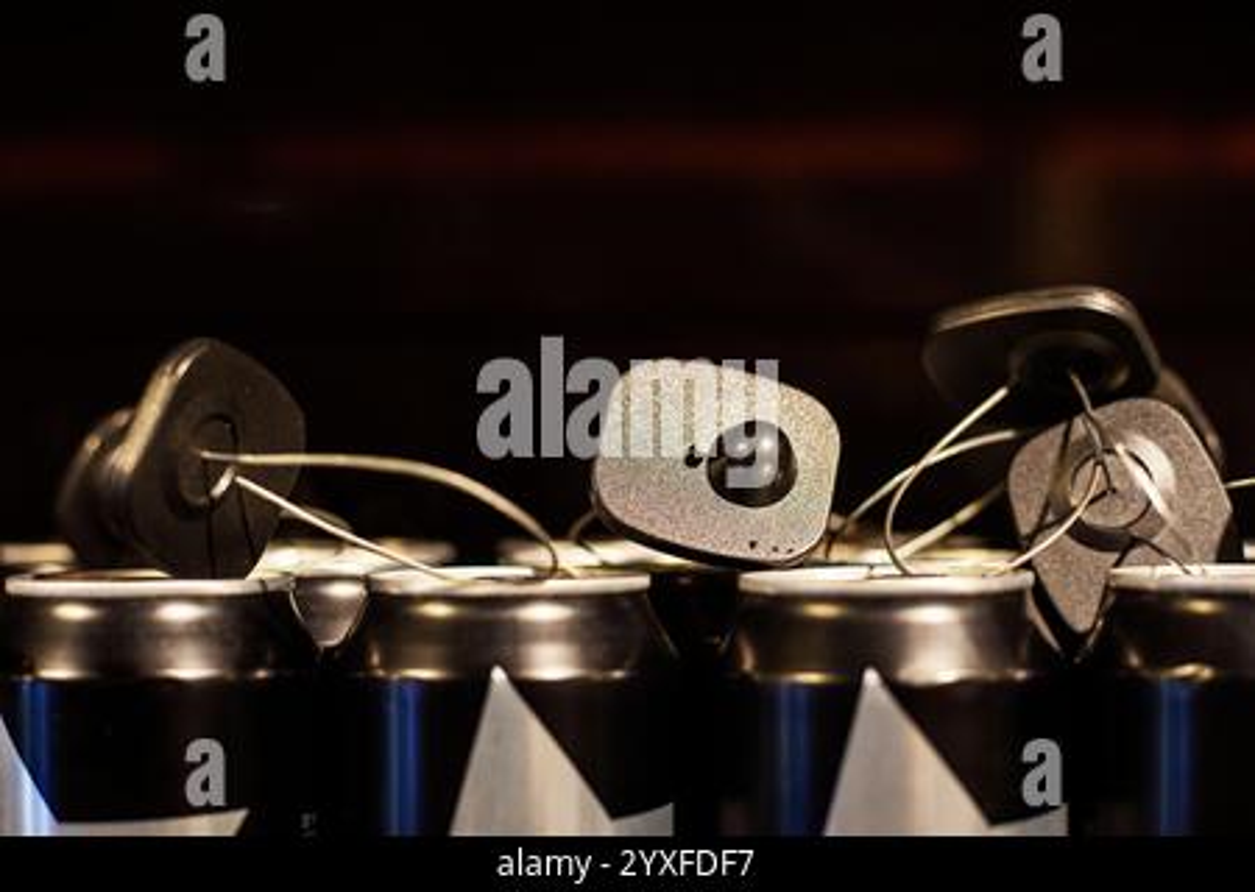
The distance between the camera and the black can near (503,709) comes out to 56 centimetres.
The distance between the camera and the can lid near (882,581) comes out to 56 centimetres.
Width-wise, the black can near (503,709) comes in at 6 centimetres.
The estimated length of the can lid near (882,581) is 5 centimetres.
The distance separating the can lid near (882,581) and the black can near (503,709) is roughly 7 centimetres.
